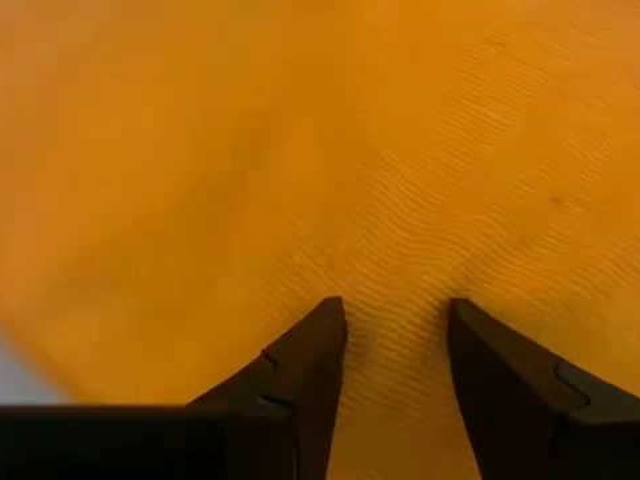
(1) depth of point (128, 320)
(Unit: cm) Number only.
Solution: 11.1
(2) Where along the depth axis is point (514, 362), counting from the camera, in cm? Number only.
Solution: 7.0
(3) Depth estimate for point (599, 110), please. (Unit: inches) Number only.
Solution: 4.5
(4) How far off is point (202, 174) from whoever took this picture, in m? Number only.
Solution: 0.120
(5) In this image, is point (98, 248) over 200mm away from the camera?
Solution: No.
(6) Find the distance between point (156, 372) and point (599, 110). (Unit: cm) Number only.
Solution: 13.6
